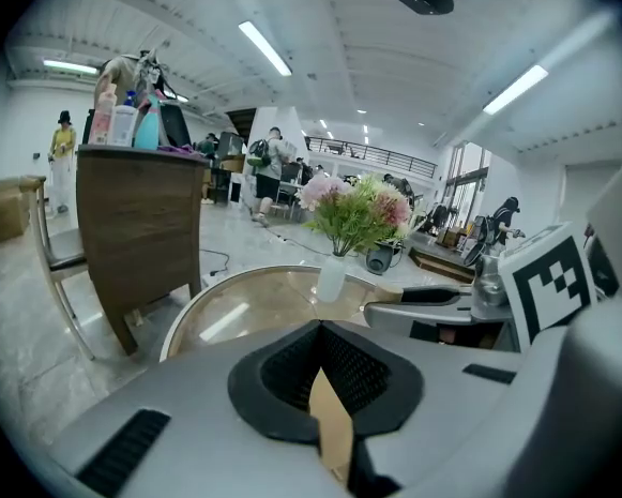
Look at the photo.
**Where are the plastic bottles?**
The plastic bottles are on top of the brown desk on the left.

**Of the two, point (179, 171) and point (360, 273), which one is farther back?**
point (360, 273)

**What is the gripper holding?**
Nothing that can be seen

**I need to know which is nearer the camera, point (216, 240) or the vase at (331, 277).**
the vase at (331, 277)

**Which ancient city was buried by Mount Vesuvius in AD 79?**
Pompeii

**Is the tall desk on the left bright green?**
No, it's brown

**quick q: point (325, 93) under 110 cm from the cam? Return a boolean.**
false

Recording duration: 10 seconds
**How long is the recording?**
The recording is 10 seconds long.

